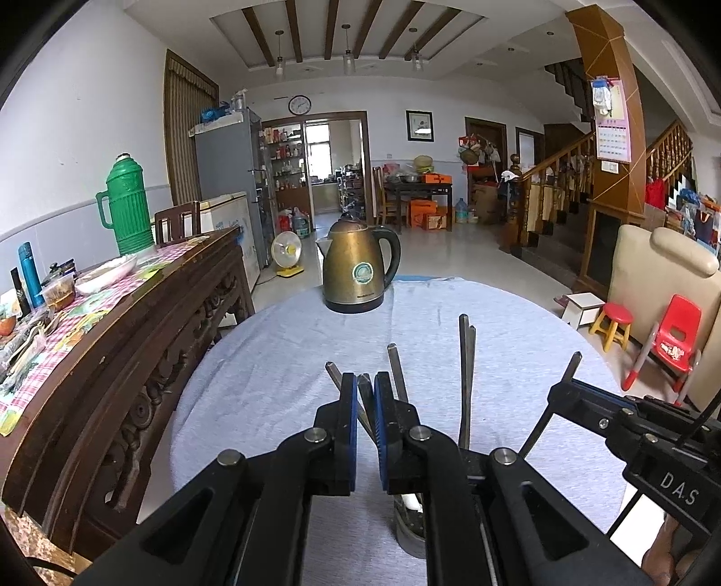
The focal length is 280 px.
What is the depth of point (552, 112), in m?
3.095
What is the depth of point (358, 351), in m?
0.514
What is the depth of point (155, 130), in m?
1.383
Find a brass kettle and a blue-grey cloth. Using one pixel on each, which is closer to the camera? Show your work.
Brass kettle: pixel (356, 281), depth ≈ 61.9 cm
Blue-grey cloth: pixel (259, 387), depth ≈ 43.8 cm
Compare the depths: 43.8 < 61.9
Closer: blue-grey cloth
